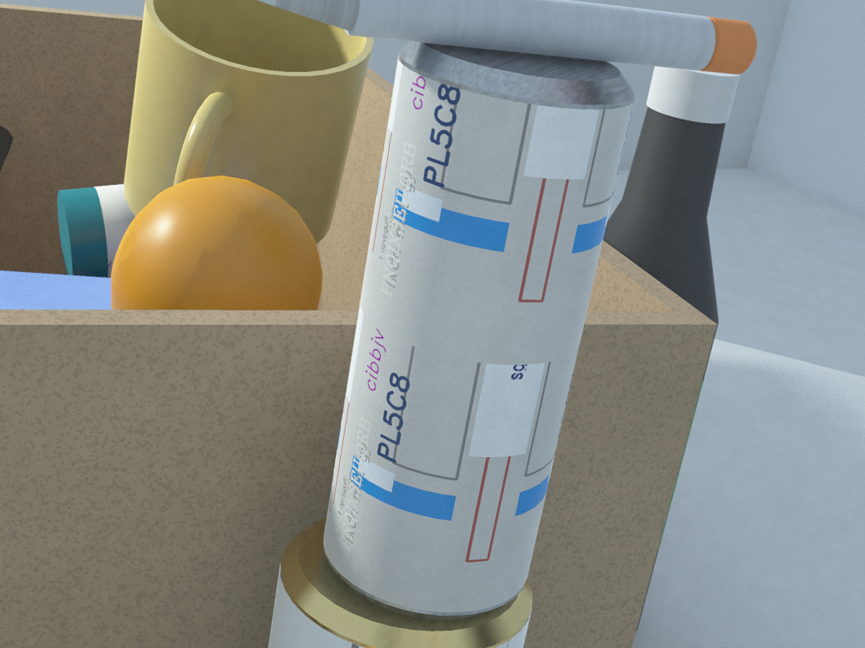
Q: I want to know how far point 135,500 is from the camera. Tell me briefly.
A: Depth: 14.2 inches.
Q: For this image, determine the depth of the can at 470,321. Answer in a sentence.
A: The depth is 11.5 inches.
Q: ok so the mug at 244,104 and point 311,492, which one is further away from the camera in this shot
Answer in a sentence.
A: The mug at 244,104 lies farther out.
